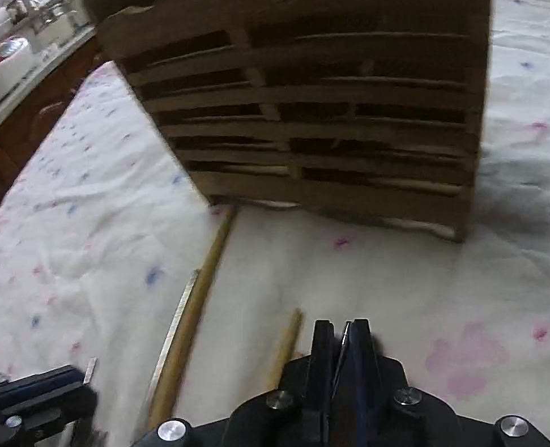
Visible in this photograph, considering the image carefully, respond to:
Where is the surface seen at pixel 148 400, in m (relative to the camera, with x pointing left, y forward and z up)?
(0.060, 0.135, -0.077)

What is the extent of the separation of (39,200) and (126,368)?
9.87 inches

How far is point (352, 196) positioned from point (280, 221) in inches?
1.64

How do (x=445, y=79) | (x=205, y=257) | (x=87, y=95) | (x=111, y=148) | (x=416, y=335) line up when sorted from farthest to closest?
(x=87, y=95)
(x=111, y=148)
(x=205, y=257)
(x=416, y=335)
(x=445, y=79)

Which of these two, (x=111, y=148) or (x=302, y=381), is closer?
(x=302, y=381)

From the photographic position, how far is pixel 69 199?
0.272m

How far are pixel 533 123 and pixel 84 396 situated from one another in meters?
0.278

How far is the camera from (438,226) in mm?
139

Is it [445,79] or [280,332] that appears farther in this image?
[280,332]

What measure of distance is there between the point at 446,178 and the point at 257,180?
3.32 inches

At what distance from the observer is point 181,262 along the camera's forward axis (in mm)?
177

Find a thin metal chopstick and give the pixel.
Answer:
[345, 337]

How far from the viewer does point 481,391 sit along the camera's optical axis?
93 mm

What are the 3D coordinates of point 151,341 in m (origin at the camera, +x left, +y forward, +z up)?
(0.061, 0.153, -0.055)

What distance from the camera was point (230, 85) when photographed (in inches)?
4.78

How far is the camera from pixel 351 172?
13.7cm

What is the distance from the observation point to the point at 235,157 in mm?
155

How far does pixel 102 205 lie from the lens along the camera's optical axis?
0.241 metres
